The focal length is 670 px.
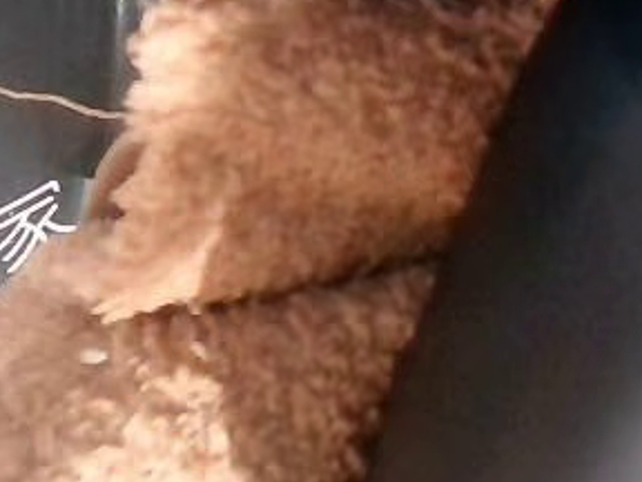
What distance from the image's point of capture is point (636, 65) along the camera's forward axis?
51 mm

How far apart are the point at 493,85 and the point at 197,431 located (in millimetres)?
43

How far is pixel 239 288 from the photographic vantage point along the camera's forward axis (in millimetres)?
68

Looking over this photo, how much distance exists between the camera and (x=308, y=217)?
6.8 cm

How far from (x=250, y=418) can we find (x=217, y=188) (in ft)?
0.072

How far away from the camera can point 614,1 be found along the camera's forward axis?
5.2 centimetres

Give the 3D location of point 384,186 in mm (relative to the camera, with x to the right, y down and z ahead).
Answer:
(6, -6, 66)

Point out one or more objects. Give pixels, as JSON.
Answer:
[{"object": "cloth", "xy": [273, 190]}]

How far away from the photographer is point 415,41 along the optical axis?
0.213ft

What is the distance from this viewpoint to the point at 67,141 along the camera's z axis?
0.256 metres

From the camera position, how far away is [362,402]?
0.221 feet

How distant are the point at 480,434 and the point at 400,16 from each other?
0.040 m

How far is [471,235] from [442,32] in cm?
2.1

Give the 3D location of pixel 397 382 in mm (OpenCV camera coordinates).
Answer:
(8, 14, 67)

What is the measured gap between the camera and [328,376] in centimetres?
6.7
